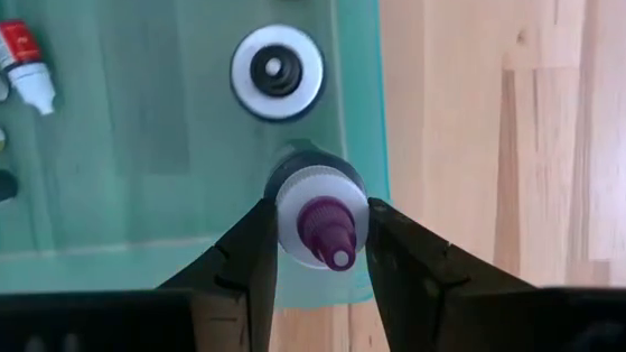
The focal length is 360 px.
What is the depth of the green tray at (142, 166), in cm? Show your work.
Actual size ≈ 21.4 cm
Edge pixels: (4, 125), (382, 104)
Size in the image = √((382 - 4)² + (125 - 104)²) = 379 px
Depth = focal length × actual size / size in the image = 360 × 21.4 / 379 = 20.3 cm
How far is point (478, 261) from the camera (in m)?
0.067
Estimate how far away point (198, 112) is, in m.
0.203
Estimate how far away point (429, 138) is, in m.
0.206
